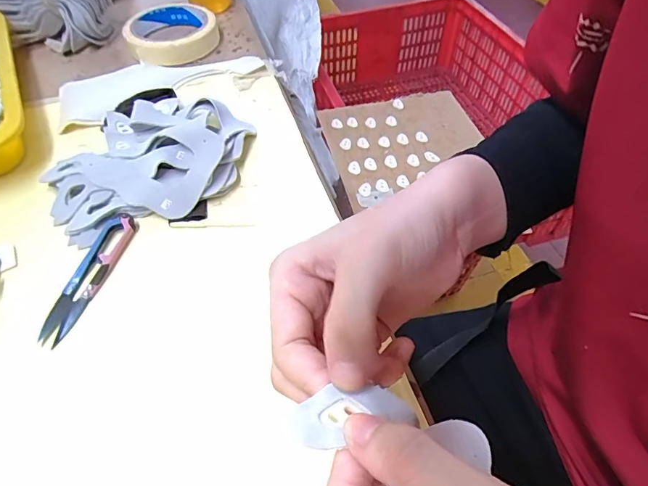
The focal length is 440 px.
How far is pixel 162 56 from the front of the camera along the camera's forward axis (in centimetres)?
44.2

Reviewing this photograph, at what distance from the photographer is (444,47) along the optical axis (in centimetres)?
108.4

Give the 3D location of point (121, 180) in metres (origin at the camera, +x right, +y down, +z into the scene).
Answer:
(-0.154, -0.047, 0.330)

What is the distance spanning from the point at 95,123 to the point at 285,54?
1.618 ft

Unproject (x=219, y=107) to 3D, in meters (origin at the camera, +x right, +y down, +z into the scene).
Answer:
(-0.092, -0.119, 0.382)

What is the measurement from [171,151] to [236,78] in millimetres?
141

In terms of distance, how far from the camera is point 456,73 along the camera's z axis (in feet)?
3.582

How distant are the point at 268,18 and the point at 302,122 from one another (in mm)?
365

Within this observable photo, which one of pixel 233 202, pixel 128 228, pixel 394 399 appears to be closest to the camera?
pixel 394 399

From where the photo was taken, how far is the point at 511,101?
94.2 cm

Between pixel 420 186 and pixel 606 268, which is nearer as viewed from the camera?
pixel 420 186

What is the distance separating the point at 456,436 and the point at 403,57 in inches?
40.26

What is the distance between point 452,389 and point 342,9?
265.7cm

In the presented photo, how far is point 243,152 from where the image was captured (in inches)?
14.18

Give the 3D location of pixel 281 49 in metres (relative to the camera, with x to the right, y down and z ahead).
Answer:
(-0.078, -0.356, 0.801)

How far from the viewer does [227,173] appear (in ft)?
1.108

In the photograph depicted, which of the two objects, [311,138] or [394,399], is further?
[311,138]

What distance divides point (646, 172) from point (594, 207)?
3.3cm

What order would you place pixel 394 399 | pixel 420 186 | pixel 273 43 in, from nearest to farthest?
pixel 394 399
pixel 420 186
pixel 273 43

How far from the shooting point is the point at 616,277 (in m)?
0.248

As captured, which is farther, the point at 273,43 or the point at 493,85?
the point at 493,85

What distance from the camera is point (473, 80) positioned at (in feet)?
3.434

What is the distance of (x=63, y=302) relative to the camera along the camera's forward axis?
27.9 centimetres
